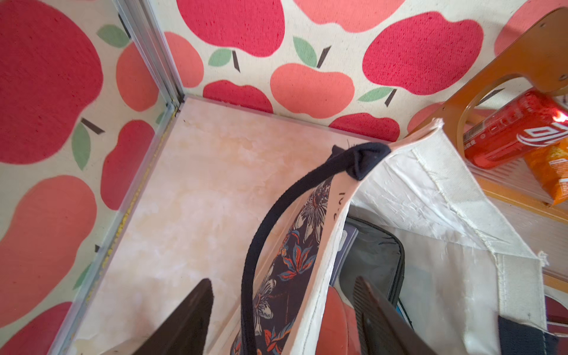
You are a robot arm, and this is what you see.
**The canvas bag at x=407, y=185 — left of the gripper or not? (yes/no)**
no

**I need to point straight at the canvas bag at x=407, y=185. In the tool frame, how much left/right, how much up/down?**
Move 0.142 metres to the right and 0.024 metres down.

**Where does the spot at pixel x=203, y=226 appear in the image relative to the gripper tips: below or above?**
In the image, the spot at pixel x=203, y=226 is above the gripper tips.

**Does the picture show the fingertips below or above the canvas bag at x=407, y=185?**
The fingertips appear below the canvas bag at x=407, y=185 in the picture.

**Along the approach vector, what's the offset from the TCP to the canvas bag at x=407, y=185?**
That'd be 0.131 metres.

